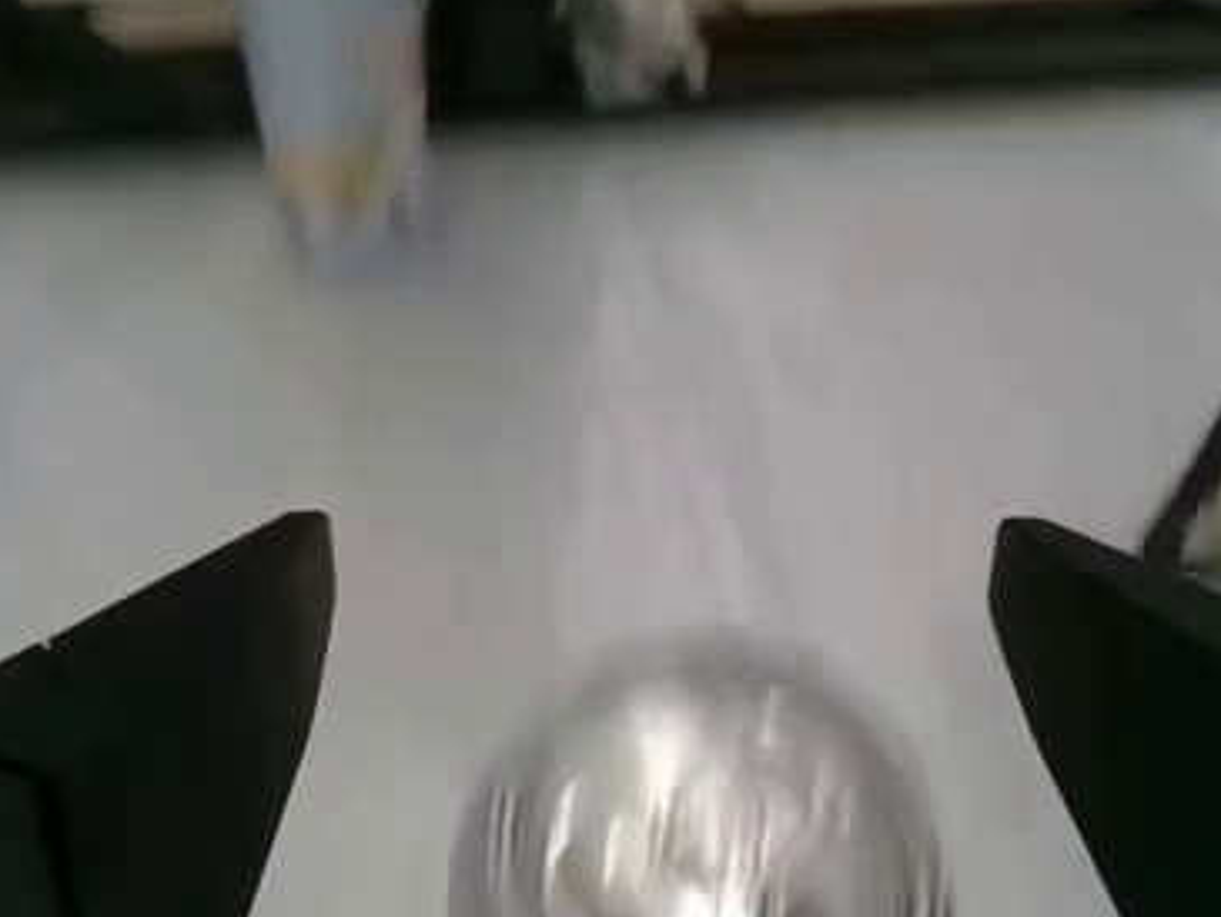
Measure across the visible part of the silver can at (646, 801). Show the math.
Real size ≈ 10.5 cm
Opposite edges: (470, 801), (918, 801)
Size in pixels = 918 − 470 = 448 px
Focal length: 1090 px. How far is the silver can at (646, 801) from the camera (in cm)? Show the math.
Distance = focal length × real size ÷ size in pixels = 1090 × 10.5 ÷ 448 = 25.5 cm
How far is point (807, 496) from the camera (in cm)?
31.6
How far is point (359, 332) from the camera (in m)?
0.364
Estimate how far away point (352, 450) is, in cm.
32.8
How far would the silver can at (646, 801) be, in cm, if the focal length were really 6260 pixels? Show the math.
Distance = focal length × real size ÷ size in pixels = 6260 × 10.5 ÷ 448 = 146.7 cm
